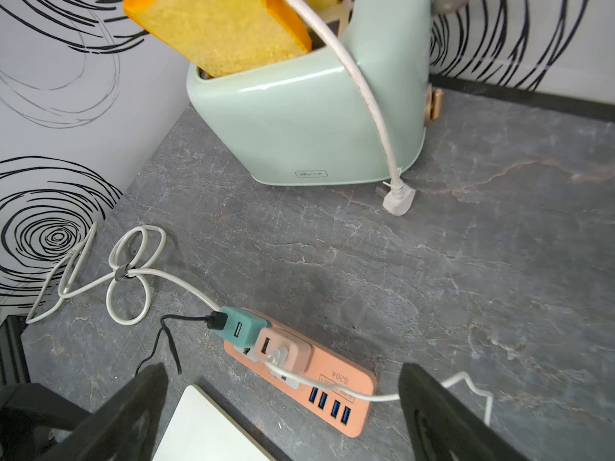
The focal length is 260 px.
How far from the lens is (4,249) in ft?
1.461

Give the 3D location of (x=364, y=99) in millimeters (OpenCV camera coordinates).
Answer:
(41, -91, 196)

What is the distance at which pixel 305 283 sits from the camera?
1.011ft

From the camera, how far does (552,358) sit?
0.222 m

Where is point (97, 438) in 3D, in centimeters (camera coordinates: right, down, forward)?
(-5.0, 4.6, 5.7)

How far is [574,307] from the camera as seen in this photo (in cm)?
22.9

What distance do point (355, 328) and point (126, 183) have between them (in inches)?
22.89

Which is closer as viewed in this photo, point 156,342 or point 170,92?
point 156,342

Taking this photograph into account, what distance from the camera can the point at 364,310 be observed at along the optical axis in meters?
0.277

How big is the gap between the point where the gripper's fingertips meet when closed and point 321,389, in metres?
0.162

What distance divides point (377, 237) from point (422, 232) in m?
0.045

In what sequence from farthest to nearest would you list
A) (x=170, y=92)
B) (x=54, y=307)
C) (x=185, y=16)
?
(x=170, y=92) → (x=54, y=307) → (x=185, y=16)

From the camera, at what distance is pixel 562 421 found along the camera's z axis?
20.9 centimetres

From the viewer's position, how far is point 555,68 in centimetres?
30.0

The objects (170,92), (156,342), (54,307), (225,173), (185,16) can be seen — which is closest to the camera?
(185,16)

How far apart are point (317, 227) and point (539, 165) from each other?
0.745 ft

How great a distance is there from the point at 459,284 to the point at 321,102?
0.663 ft

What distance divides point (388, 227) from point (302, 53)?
18.4 centimetres

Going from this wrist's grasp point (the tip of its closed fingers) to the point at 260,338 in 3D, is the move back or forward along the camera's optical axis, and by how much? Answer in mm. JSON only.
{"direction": "forward", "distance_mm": 126}

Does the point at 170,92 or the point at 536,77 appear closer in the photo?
the point at 536,77

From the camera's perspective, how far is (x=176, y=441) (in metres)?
0.282

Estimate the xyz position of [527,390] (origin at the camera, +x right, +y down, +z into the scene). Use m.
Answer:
(0.172, 0.118, 0.220)

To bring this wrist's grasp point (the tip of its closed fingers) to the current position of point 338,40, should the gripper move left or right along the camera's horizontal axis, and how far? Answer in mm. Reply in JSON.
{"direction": "right", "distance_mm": 29}

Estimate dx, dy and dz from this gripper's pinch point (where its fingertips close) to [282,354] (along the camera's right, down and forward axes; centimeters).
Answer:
(-1.3, 4.5, 11.6)

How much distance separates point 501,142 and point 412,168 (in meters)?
0.087

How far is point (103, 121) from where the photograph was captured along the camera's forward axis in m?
0.481
